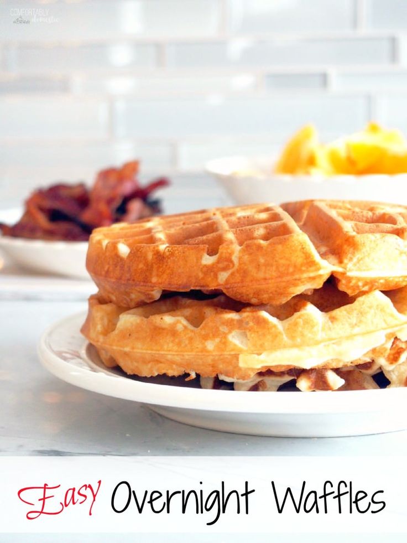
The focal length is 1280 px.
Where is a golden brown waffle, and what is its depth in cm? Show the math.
Location: (207, 256)
Opposite edges: (88, 259), (325, 260)
Apparent span = sqrt((325 - 88)**2 + (260 - 259)**2) = 237 px
Real span ~ 10.5 cm
Depth = focal length * real span / apparent span = 1280 * 10.5 / 237 = 56.7 cm
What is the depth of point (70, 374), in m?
0.563
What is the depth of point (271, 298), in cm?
55.5
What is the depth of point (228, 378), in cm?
55.3
